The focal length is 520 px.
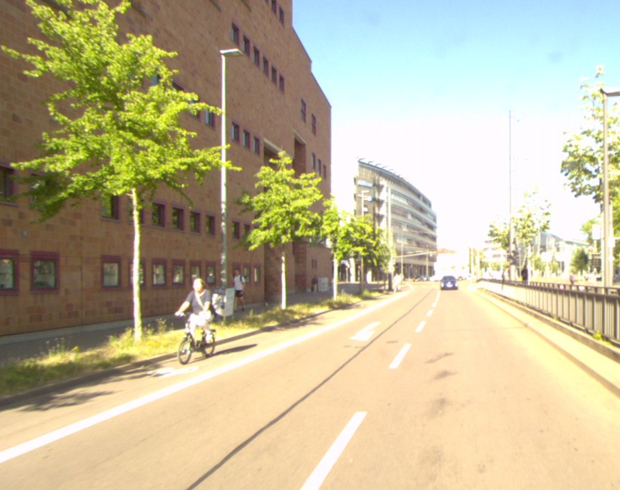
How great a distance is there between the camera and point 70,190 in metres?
13.2

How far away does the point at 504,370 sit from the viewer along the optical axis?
823 centimetres

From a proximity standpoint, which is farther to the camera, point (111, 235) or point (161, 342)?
point (111, 235)

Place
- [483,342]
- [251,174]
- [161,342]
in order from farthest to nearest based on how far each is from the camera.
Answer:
[251,174]
[161,342]
[483,342]

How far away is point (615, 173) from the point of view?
34.5 feet

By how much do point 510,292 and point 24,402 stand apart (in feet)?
62.9

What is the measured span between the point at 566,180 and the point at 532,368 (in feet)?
17.0

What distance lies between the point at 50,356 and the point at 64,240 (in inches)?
149

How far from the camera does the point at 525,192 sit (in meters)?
21.7

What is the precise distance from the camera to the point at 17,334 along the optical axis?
14134mm

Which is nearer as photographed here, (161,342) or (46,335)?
(161,342)

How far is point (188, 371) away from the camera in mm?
10994

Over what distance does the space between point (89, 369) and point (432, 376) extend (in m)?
6.49

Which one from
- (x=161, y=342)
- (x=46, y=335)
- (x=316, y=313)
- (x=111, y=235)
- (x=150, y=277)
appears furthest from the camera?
(x=316, y=313)

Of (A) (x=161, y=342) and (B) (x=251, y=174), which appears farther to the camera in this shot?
(B) (x=251, y=174)

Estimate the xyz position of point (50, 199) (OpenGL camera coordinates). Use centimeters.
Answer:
(-506, 89, -1311)

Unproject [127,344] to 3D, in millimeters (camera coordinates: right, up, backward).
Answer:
(-3671, -2237, -12980)

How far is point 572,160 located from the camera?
1027cm

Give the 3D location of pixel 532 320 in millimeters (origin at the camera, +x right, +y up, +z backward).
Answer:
(7033, -2358, -15082)

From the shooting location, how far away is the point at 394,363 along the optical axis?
9927 mm

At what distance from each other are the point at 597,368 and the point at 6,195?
13260mm

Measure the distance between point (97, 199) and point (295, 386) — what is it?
25.5ft

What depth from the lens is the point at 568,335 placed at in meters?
10.3
